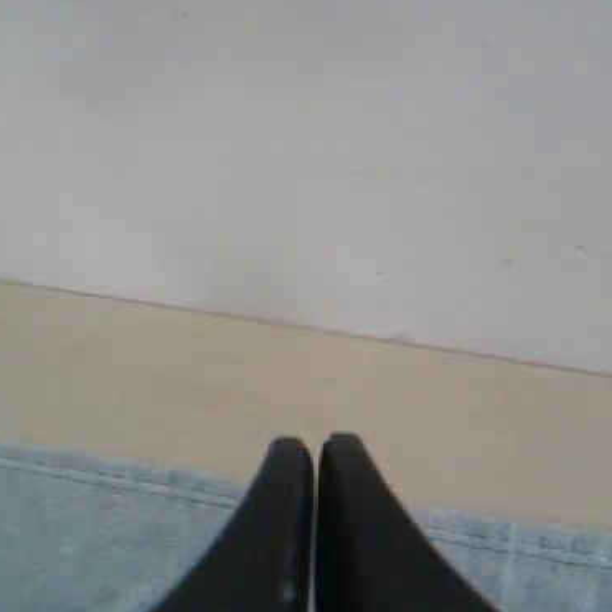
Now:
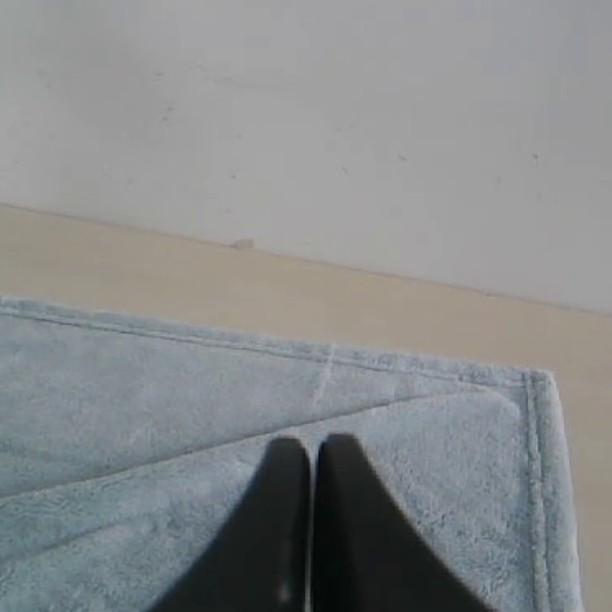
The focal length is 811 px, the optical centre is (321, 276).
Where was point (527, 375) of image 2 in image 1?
out of view
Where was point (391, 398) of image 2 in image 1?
out of view
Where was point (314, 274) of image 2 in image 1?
[489, 387]
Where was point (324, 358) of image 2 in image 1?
[503, 548]
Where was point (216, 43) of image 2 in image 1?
[343, 157]
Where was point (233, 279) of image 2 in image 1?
[396, 407]
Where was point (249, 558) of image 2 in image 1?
on the gripper
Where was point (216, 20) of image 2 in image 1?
[339, 134]
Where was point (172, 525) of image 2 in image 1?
out of view
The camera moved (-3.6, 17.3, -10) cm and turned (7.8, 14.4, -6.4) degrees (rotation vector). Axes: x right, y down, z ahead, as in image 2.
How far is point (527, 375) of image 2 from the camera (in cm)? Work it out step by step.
Match in image 1: out of view, so can't triangulate
Depth ≈ 57.4 cm
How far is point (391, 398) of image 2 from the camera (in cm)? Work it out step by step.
Match in image 1: out of view, so can't triangulate
Depth ≈ 53.0 cm
